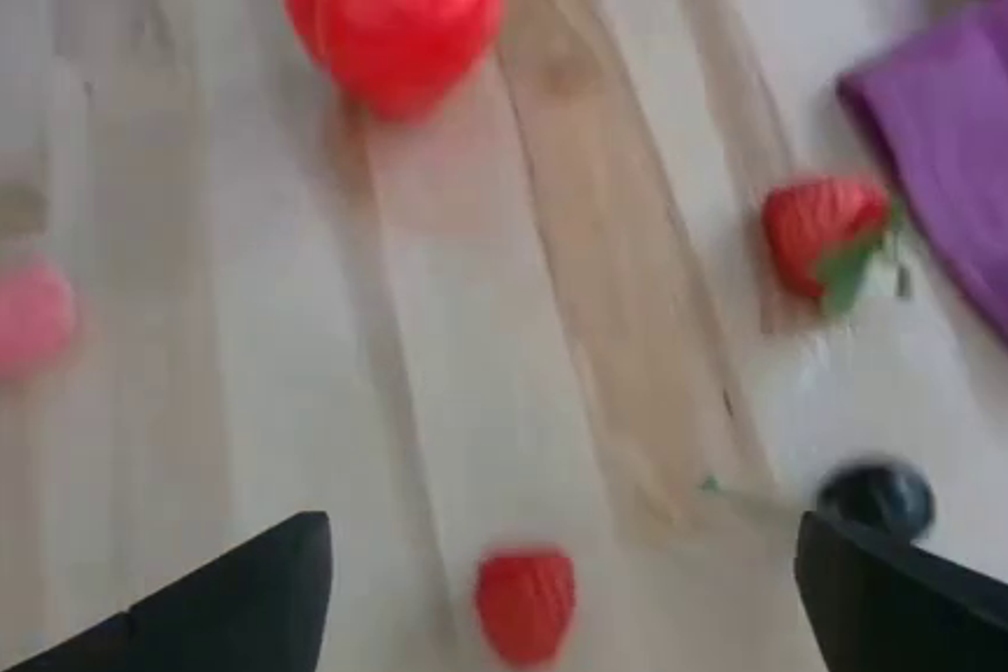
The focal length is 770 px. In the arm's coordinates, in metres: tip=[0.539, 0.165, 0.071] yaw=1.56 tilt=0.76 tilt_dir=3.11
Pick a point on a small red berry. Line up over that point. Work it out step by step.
Small red berry: at (528, 607)
Where the gripper would land: (556, 607)
Error right in the picture ~ -0.006 m
Error up in the picture ~ 0.000 m
Picture right, in the arm's axes = (cos(yaw), sin(yaw)) = (cos(1.56), sin(1.56)) = (0.011, 1.000)
Picture up, in the arm's axes = (-sin(yaw), cos(yaw)) = (-1.000, 0.011)
Move = error right * picture right + error up * picture up = -0.006 * (0.011, 1.000) + 0.000 * (-1.000, 0.011) = (0.000, -0.006) m
New position = tip + move = (0.539, 0.165) + (0.000, -0.006) = (0.539, 0.159) m
Distance to move = sqrt(0.000**2 + (-0.006)**2) = 0.006 m
Lined up already (within 0.02 m)? 0.006 < 0.02, so yes
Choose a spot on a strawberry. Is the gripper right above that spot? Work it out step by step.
Strawberry: at (824, 232)
Where the gripper would land: (556, 607)
Error right in the picture ~ 0.071 m
Error up in the picture ~ 0.096 m
Picture right, in the arm's axes = (cos(yaw), sin(yaw)) = (cos(1.56), sin(1.56)) = (0.011, 1.000)
Picture up, in the arm's axes = (-sin(yaw), cos(yaw)) = (-1.000, 0.011)
Move = error right * picture right + error up * picture up = 0.071 * (0.011, 1.000) + 0.096 * (-1.000, 0.011) = (-0.095, 0.072) m
New position = tip + move = (0.539, 0.165) + (-0.095, 0.072) = (0.444, 0.237) m
Distance to move = sqrt((-0.095)**2 + 0.072**2) = 0.119 m
Lined up (within 0.02 m)? 0.119 >= 0.02, so no
